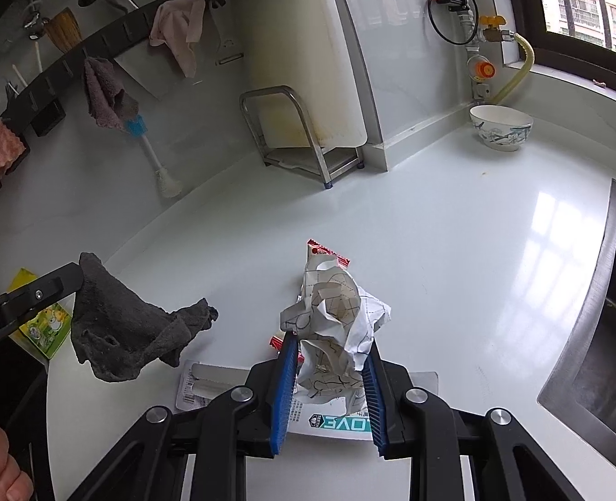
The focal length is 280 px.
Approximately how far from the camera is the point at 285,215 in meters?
0.404

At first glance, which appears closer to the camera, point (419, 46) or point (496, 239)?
point (496, 239)

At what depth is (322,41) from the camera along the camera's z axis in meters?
0.261

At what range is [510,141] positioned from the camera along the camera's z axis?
1.110 feet

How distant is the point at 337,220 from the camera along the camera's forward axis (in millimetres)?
357

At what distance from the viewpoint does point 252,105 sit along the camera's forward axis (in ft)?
1.565

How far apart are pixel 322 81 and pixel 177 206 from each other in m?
0.365

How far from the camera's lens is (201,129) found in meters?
0.476

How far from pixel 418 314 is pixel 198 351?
228 mm

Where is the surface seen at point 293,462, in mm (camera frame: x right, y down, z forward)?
(-14, 157, 166)

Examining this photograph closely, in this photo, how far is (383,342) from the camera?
217 millimetres

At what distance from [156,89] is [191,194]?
0.225 metres

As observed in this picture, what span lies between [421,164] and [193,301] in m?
0.388

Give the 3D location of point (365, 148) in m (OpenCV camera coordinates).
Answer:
(0.089, -0.163, 0.417)

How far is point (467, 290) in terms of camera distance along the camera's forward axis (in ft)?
0.733

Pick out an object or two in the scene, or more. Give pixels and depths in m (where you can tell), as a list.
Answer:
- flat printed packet (336, 421): 0.162 m
- dark grey cloth (131, 332)
- patterned bowl (502, 127): 0.328 m
- white kitchen counter (463, 250): 0.258 m

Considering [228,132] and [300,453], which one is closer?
[300,453]

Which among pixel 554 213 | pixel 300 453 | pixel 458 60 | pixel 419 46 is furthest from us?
pixel 458 60
